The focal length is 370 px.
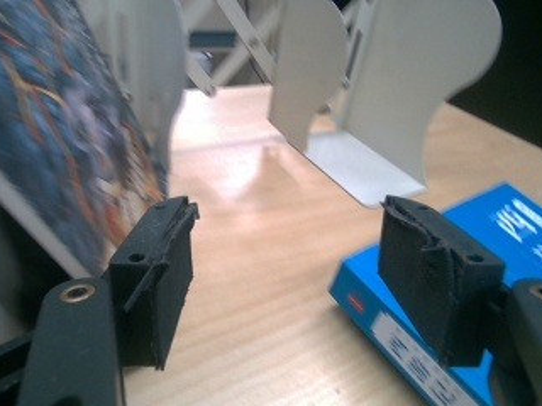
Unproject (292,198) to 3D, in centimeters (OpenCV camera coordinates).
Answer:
(1.8, -0.4, 33.1)

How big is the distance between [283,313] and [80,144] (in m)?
0.152

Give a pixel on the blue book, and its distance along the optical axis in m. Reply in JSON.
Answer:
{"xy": [541, 229], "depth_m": 0.265}

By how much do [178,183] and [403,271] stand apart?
25.6 cm

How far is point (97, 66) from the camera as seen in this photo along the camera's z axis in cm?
24.7

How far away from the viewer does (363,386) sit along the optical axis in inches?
8.03

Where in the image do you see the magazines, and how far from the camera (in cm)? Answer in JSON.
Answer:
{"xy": [16, 127], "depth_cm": 12.4}

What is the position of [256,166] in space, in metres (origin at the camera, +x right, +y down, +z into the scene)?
(-0.015, -0.036, 0.363)

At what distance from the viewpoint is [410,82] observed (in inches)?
14.52

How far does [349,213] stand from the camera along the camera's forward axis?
0.327 metres

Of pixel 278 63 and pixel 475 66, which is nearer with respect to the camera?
pixel 475 66

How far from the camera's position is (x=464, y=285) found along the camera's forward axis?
0.240 ft

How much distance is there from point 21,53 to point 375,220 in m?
0.276

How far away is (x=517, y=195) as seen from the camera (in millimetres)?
289

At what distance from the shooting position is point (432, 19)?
336mm

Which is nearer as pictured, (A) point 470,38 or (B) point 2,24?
(B) point 2,24

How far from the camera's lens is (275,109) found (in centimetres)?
38.4

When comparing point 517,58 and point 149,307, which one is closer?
point 149,307

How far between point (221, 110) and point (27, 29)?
0.294 meters
